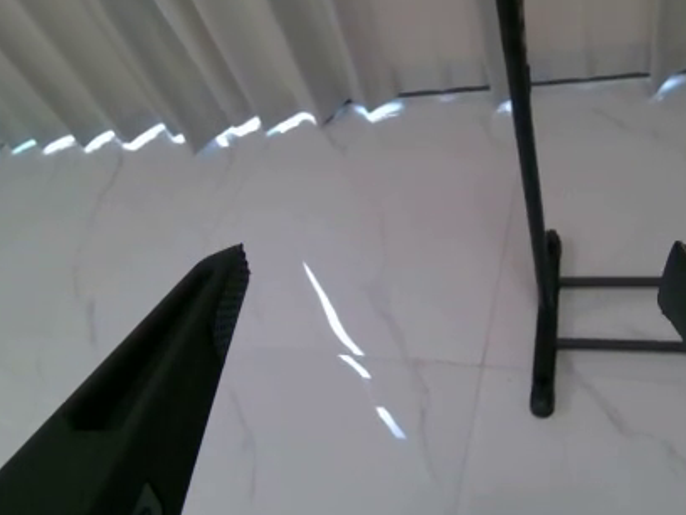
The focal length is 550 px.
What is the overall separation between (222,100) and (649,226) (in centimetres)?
125.4

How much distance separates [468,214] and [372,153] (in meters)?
0.38

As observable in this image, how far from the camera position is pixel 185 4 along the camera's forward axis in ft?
5.00

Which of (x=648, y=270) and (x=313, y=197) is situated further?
(x=313, y=197)

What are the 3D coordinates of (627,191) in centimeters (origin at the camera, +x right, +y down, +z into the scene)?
(61.4, -14.4, 111.4)

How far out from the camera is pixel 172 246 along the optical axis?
1512 millimetres

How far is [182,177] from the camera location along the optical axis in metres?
1.72

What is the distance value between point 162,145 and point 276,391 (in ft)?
3.63

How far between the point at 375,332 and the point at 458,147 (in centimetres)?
57.8

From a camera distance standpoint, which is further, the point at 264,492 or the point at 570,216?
the point at 570,216

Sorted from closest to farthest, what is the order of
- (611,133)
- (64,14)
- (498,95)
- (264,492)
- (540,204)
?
(540,204)
(264,492)
(611,133)
(498,95)
(64,14)

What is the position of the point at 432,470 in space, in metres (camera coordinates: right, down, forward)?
(0.147, 0.346, 0.864)

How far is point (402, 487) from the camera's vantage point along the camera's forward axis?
86.4 cm

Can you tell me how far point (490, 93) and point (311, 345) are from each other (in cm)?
87.4

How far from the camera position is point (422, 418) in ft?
3.06

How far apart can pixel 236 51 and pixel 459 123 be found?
2.140 feet

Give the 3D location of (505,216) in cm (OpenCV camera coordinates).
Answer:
(36.2, -9.2, 118.6)

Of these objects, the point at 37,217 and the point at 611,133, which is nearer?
the point at 611,133

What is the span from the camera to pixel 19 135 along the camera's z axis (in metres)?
2.15

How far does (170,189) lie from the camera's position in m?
1.70

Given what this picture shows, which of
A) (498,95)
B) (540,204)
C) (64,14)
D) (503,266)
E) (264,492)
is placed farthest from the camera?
(64,14)

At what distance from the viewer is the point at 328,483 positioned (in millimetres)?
916

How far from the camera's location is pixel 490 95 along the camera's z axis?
4.899ft
